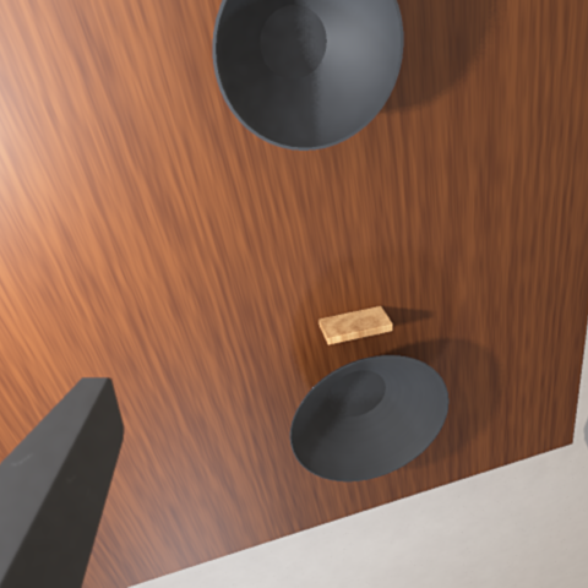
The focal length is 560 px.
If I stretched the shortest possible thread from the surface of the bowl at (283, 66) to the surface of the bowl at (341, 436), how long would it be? 19.8 cm.
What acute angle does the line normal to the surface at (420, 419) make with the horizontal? 47 degrees.
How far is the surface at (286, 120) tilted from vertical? 38 degrees.
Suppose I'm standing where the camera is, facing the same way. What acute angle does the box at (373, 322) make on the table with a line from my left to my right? 6 degrees.
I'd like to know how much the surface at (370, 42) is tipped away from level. 52 degrees.
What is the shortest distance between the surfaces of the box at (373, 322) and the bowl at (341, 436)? 1.9 cm.
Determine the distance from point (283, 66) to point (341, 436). 36.5 cm.
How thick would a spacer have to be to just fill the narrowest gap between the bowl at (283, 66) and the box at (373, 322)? 17.7 cm.
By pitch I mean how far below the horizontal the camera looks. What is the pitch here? 57 degrees.
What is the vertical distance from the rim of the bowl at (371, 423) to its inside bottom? 4.3 cm.
